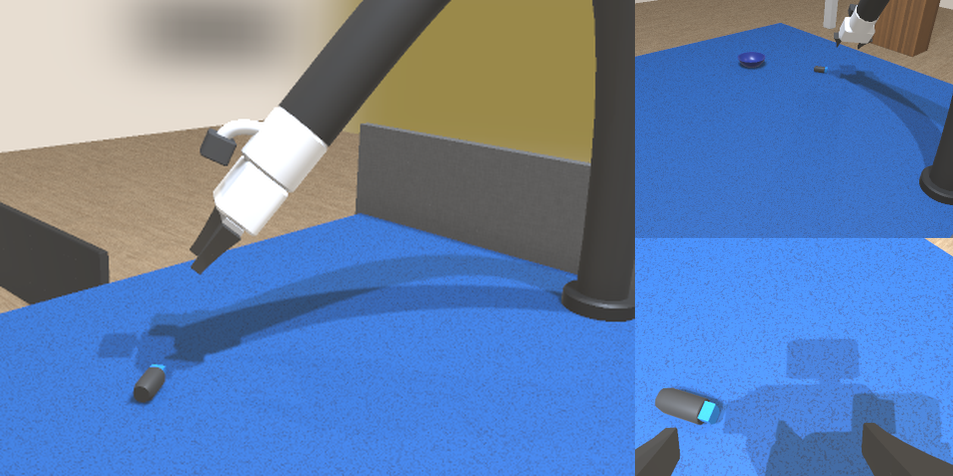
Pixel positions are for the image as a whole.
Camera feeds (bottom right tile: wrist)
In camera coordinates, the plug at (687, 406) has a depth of 18.4 centimetres.
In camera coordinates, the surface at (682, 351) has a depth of 22.5 centimetres.
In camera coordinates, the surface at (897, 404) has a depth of 20.2 centimetres.
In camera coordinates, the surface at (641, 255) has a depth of 27.5 centimetres.
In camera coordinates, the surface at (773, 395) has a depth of 20.7 centimetres.
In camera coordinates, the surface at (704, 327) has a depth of 23.5 centimetres.
